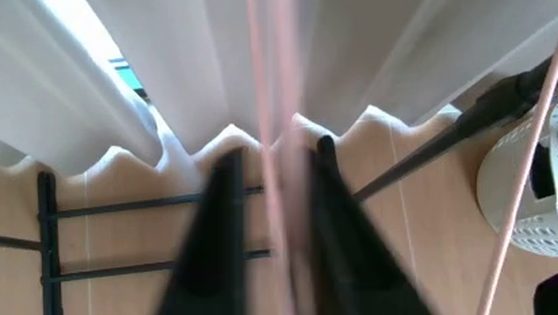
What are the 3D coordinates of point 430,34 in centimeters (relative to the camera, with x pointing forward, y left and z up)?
(84.0, -27.1, 22.2)

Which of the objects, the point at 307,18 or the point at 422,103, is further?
the point at 422,103

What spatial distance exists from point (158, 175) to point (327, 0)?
2.252 feet

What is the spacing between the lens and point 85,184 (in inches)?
44.79

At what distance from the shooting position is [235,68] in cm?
79.5

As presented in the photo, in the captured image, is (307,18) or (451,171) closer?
(307,18)

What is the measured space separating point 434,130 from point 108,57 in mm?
884

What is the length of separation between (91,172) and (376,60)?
79.9 centimetres

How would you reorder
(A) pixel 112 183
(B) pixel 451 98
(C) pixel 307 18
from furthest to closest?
1. (A) pixel 112 183
2. (B) pixel 451 98
3. (C) pixel 307 18

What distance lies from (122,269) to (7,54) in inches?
24.67

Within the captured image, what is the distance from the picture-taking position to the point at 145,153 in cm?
105.1

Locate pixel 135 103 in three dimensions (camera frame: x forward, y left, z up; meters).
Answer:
(0.842, 0.279, 0.105)

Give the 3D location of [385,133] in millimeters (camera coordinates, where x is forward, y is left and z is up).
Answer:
(1223, -282, 64)

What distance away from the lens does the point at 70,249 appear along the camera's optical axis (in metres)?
1.092

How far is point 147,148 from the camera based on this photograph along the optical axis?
3.358 feet

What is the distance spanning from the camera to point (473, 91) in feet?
3.538

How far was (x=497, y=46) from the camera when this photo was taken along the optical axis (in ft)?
2.565

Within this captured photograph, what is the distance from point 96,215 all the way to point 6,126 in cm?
42.0

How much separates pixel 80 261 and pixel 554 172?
1054mm

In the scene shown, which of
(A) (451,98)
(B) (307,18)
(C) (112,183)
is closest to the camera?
(B) (307,18)

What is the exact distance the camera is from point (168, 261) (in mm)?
1087

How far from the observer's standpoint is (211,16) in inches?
25.26
